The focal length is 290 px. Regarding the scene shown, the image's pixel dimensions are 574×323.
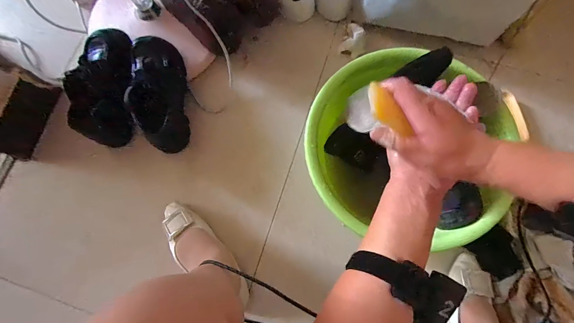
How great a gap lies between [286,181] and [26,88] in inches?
23.19

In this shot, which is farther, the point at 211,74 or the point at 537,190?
the point at 211,74

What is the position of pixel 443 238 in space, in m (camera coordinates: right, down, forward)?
(0.267, 0.130, 0.497)

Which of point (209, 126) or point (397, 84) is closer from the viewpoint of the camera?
point (397, 84)

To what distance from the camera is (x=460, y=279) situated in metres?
0.55

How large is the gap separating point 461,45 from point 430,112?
521 millimetres

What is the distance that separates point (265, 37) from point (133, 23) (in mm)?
313

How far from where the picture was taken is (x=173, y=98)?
2.143 ft

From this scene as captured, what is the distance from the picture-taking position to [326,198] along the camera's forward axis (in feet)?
1.60

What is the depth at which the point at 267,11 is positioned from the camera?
2.213 feet

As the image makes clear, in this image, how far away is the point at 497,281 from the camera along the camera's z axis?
56.3 cm

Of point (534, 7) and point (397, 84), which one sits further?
point (534, 7)

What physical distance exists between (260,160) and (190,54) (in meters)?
0.30

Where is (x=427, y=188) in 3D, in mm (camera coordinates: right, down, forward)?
(149, 29, 311)

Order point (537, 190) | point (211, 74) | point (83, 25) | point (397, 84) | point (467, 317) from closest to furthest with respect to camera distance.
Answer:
point (537, 190) → point (397, 84) → point (467, 317) → point (211, 74) → point (83, 25)

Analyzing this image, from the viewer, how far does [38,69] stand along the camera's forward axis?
74.4 centimetres

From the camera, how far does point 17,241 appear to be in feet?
2.02

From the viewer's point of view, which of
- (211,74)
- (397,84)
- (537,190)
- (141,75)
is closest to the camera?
(537,190)

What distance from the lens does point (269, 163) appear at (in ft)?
2.20

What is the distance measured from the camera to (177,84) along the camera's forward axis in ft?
2.16

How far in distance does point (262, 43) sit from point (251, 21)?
52 millimetres

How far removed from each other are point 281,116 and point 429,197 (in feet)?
1.44

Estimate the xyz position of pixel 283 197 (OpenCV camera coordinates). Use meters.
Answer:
(-0.008, 0.079, 0.644)
